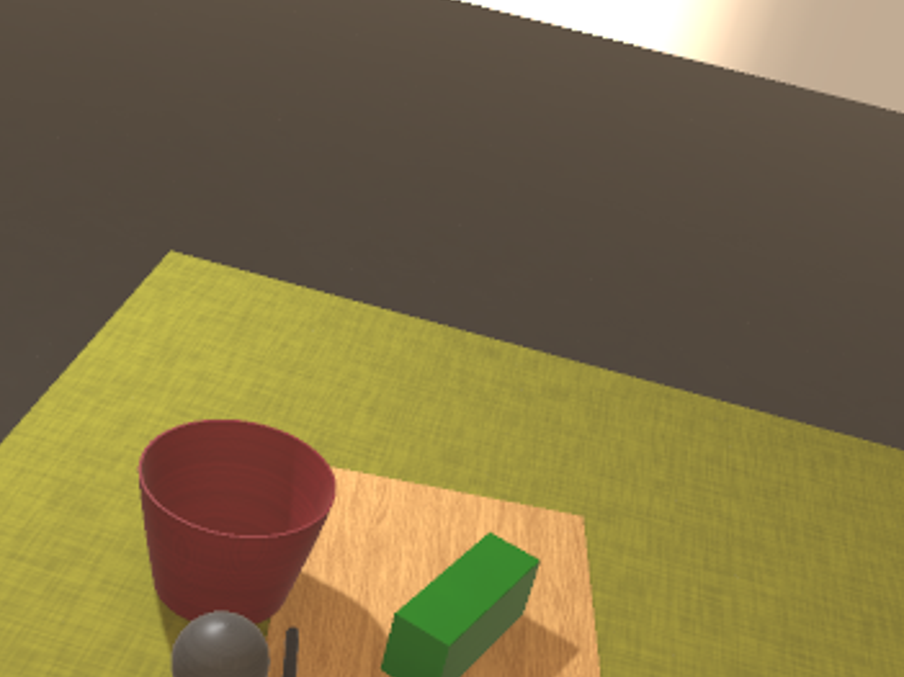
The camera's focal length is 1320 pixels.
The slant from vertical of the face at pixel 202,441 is 10°.
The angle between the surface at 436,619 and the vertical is 89°.
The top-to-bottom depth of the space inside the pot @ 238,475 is 0.100 m.
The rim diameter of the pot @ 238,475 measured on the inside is 0.140 m.
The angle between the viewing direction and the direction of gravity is 62°.
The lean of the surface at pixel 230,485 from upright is 12°.
